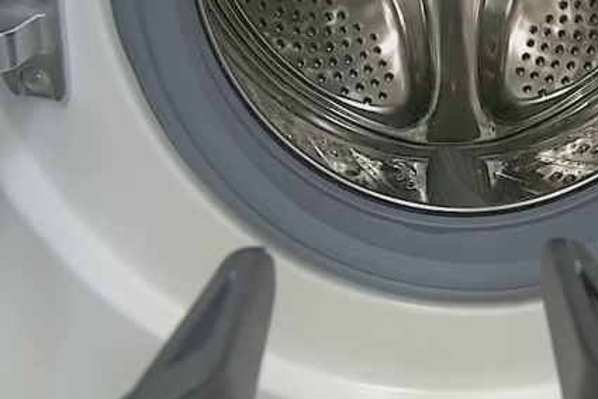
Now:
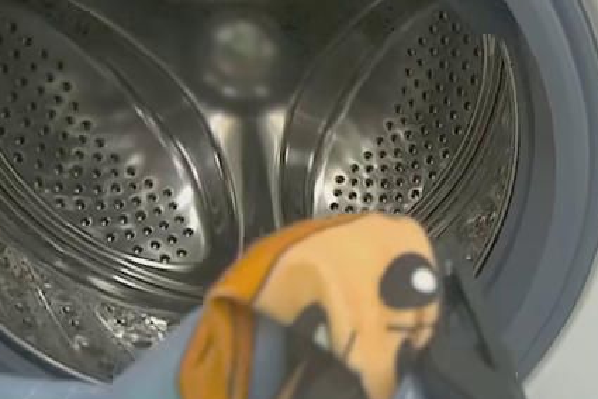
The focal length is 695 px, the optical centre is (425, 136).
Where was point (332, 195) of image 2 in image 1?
[525, 45]
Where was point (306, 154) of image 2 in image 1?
[504, 0]
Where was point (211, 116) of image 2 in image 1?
out of view
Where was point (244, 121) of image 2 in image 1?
out of view
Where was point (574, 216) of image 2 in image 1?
out of view
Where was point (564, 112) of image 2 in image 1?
out of view
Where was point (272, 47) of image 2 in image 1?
out of view
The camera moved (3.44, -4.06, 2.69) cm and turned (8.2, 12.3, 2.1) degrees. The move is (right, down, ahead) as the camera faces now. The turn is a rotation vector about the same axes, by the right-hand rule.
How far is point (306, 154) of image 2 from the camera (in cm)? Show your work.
Match in image 1: (504, 0)
Lens distortion: small
Corrected for the turn = (504, 0) rotated by (-8.2, -12.3, -2.1) degrees = (351, 102)
Parallax in y = 102 - 154 = -52 px
Pixels from centre = 102 - 136 = -34 px
Depth = (focal length * move down - pixels from centre * move ahead) / parallax = (695 * (-4.06) - (-34) * 2.69) / (-52) = (-2821.7 - (-91.46)) / (-52) = -2730.24 / (-52) = 52.5 cm
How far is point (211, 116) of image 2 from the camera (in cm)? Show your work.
Match in image 1: out of view, so can't triangulate
Depth ~ 50.4 cm
